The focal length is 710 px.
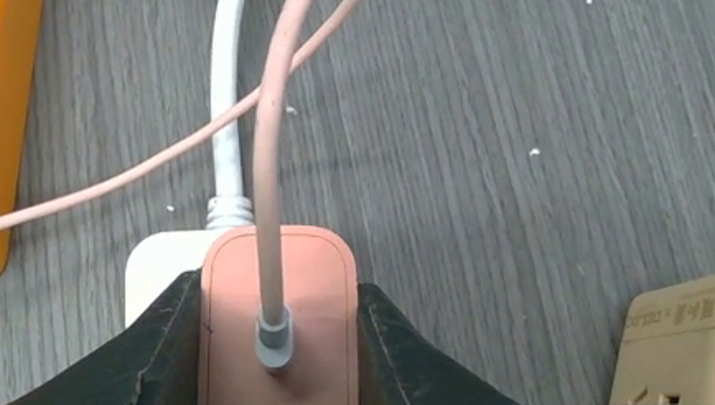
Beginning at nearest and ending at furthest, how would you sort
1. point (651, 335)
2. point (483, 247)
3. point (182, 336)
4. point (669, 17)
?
point (182, 336) < point (651, 335) < point (483, 247) < point (669, 17)

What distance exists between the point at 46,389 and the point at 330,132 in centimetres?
13.7

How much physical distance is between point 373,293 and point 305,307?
1.6 cm

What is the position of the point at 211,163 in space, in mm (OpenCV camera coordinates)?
(-42, -11, 203)

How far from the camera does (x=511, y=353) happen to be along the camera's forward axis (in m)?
0.200

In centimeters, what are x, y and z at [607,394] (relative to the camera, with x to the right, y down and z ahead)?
(6.8, 5.3, 20.0)

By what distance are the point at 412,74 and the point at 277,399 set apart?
127 mm

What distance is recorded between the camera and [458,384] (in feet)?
0.298

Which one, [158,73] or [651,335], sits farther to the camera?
[158,73]

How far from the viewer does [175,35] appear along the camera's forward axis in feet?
0.698

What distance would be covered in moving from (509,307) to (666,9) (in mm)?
111

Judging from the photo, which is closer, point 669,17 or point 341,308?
point 341,308

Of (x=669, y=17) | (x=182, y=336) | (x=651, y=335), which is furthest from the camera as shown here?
(x=669, y=17)

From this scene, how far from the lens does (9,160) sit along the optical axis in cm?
18.5

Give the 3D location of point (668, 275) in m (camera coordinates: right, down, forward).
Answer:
(0.088, 0.021, 0.211)

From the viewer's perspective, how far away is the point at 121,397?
0.082 meters

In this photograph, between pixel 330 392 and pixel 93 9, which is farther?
pixel 93 9

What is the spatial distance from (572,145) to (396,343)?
13.2 cm

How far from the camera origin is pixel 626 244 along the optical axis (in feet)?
0.697

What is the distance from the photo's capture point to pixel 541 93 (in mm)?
222

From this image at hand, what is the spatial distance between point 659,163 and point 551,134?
0.034 metres

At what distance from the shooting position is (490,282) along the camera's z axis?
0.671ft

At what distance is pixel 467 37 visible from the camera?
22.4 centimetres
